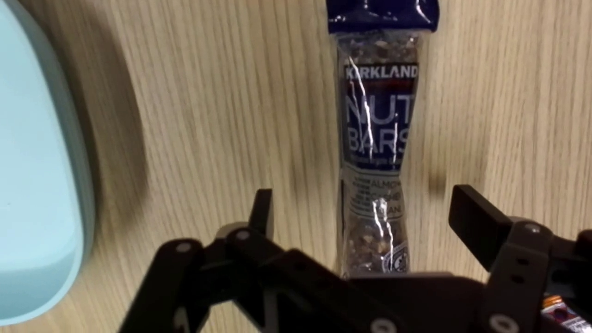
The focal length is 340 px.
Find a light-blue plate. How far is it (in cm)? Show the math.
Position in the image: (37, 153)
Endpoints: (47, 39), (47, 310)
Span in the image = 310 − 39 = 271 px
Physical span ≈ 13.4 cm
Depth = focal length × physical span / span in the image = 340 × 13.4 / 271 = 16.8 cm
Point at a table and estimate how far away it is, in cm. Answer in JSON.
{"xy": [218, 102], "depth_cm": 16.7}
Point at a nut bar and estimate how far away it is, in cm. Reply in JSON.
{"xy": [376, 125], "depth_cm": 14.4}
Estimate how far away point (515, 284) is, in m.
0.08
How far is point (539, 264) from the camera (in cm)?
8.9
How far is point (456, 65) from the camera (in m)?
0.16
